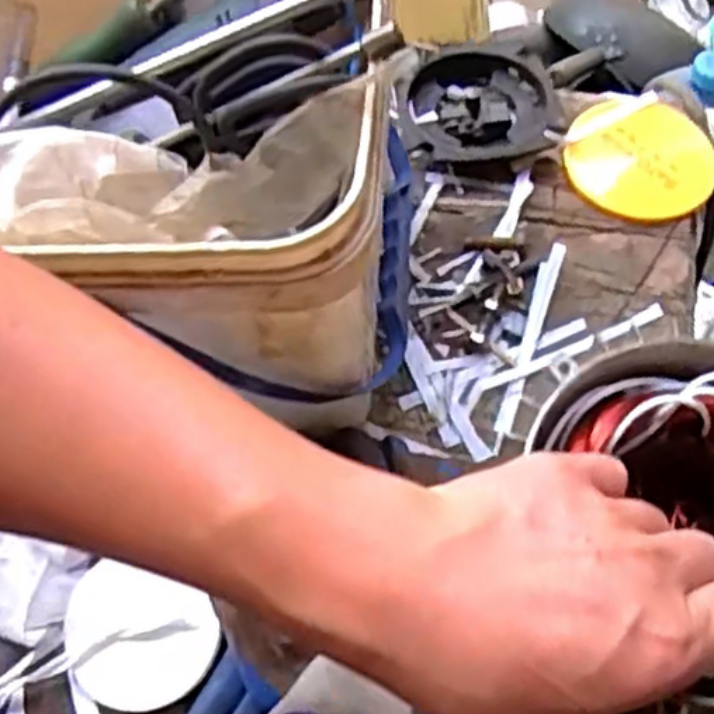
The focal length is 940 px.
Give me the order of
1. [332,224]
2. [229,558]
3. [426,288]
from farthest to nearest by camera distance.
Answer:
[426,288]
[332,224]
[229,558]

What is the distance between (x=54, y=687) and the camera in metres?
0.456

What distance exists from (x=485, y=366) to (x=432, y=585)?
10.75 inches

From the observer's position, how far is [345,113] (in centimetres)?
34.7

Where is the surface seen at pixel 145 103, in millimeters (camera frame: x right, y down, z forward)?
(-90, -109, 404)

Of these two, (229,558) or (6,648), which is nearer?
(229,558)

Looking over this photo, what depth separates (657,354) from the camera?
1.113 ft

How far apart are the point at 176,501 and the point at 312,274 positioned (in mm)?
116

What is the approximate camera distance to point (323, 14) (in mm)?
394

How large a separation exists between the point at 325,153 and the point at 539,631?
200mm

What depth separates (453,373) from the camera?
1.697ft

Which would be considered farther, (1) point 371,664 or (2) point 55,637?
(2) point 55,637

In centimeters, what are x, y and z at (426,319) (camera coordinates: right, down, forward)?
(4.0, -2.1, 53.3)

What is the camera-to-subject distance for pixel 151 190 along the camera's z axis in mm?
387

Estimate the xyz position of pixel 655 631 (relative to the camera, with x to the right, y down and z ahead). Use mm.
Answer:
(84, 77, 261)

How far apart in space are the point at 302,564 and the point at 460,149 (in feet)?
1.212

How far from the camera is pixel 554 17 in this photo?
4.304 ft

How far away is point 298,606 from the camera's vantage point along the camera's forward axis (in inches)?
9.74

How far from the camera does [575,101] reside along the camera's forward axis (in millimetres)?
585

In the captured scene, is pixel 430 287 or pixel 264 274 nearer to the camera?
pixel 264 274

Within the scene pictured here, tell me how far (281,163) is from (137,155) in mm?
63

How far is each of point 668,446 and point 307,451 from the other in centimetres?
16.7

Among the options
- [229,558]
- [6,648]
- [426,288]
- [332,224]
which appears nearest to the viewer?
[229,558]
